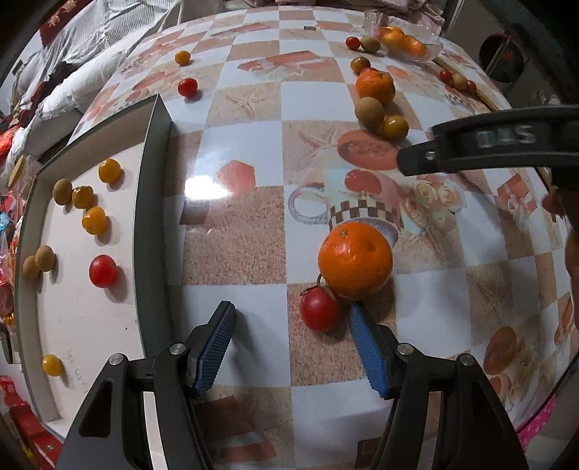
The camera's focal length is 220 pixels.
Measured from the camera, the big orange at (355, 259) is 9.7cm away.
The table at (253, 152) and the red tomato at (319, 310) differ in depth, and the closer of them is the red tomato.
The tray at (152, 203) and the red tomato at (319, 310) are 12.1cm apart.
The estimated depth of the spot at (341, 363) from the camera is 11.4cm.
